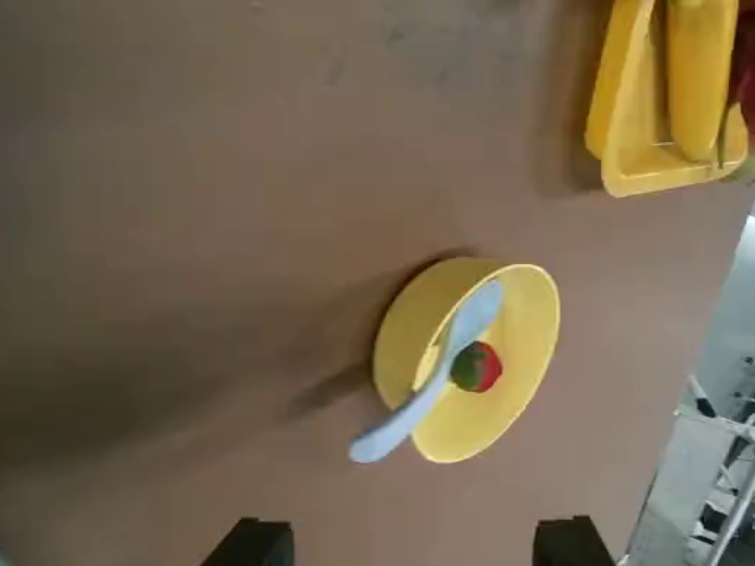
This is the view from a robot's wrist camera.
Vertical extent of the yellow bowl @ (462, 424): 4 cm
